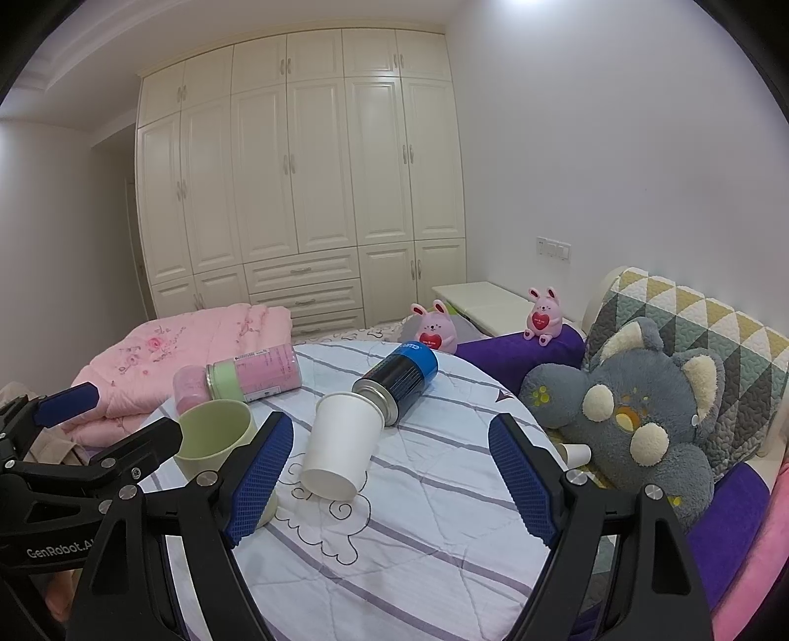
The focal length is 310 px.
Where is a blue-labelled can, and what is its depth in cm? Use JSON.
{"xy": [401, 377], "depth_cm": 34.6}
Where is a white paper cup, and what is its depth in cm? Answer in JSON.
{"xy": [349, 423], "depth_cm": 26.7}
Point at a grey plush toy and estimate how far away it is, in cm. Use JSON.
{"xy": [642, 408], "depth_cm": 47.7}
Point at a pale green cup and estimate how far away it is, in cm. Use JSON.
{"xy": [215, 428], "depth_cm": 23.4}
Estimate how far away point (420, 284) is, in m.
2.167
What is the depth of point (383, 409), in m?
0.322
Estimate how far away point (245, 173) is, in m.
1.621
